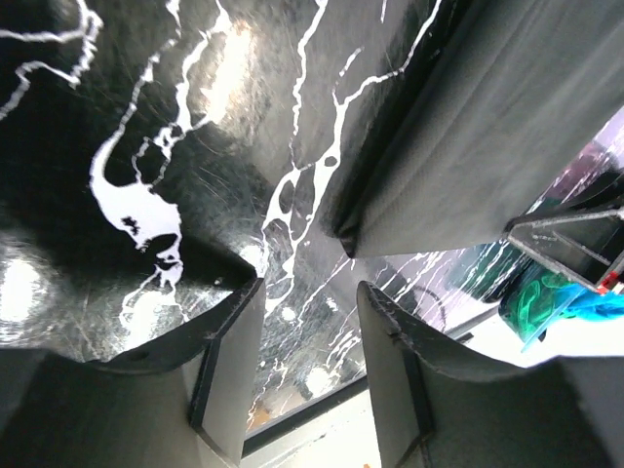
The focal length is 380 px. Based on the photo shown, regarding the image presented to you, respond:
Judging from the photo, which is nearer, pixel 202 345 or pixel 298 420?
pixel 202 345

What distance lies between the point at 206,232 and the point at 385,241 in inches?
3.48

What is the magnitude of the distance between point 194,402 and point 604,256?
1.142ft

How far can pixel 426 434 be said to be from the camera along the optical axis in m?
0.065

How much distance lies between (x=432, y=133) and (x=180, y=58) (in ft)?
0.313

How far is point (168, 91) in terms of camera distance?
0.082 metres

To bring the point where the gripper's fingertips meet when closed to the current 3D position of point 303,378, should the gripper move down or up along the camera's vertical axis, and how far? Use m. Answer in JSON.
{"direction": "down", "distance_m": 0.078}

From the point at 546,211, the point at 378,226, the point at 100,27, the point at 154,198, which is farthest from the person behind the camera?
the point at 546,211

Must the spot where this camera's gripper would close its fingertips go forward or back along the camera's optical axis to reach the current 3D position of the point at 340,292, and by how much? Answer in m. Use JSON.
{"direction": "forward", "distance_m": 0.059}

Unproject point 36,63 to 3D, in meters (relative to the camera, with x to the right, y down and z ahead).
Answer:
(-0.048, -0.030, 0.065)

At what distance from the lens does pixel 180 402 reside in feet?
0.205

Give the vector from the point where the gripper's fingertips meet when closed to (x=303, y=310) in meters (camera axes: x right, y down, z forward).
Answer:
(-0.003, 0.018, 0.044)

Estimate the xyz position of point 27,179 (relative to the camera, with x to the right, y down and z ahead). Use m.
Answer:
(-0.057, -0.012, 0.075)

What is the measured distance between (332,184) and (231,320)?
2.58 inches

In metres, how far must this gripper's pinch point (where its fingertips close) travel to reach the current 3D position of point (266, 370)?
0.087

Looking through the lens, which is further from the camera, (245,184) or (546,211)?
(546,211)

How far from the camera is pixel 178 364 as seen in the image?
0.064 metres

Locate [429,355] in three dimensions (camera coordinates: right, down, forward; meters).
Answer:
(0.023, 0.023, 0.075)

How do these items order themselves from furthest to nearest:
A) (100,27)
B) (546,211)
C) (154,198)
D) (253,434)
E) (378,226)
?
(546,211) > (253,434) > (378,226) > (154,198) > (100,27)

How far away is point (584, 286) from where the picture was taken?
308 mm

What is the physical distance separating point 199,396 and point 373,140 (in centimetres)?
10.4

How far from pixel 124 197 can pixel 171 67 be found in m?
0.033

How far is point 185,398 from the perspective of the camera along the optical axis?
0.214 ft

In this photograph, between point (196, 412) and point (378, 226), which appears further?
point (378, 226)

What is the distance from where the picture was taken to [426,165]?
157 millimetres

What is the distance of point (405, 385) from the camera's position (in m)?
0.079

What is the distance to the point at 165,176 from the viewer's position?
0.095 metres
